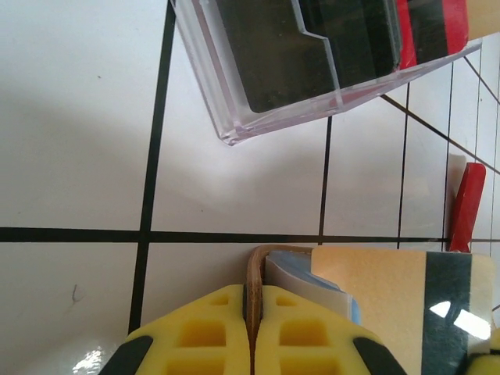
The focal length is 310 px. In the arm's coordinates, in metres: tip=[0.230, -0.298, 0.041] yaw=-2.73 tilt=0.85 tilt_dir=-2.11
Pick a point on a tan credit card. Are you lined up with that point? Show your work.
Tan credit card: pixel (391, 297)
Spot straight below the gripper: (193, 278)
Gap right in the image ~ 0.031 m
Gap up in the image ~ 0.002 m
Image right, in the arm's axes = (cos(yaw), sin(yaw)) = (cos(-2.73), sin(-2.73)) = (-0.916, -0.400)
Image up, in the arm's axes = (-sin(yaw), cos(yaw)) = (0.400, -0.916)
Move = gap right * image right + gap up * image up = 0.031 * (-0.916, -0.400) + 0.002 * (0.400, -0.916) = (-0.028, -0.014) m
Target = tip + move = (0.230, -0.298) + (-0.028, -0.014) = (0.202, -0.312) m
Length of the move = sqrt((-0.028)**2 + (-0.014)**2) = 0.031 m
Lined up (within 0.02 m)? 0.031 >= 0.02, so no
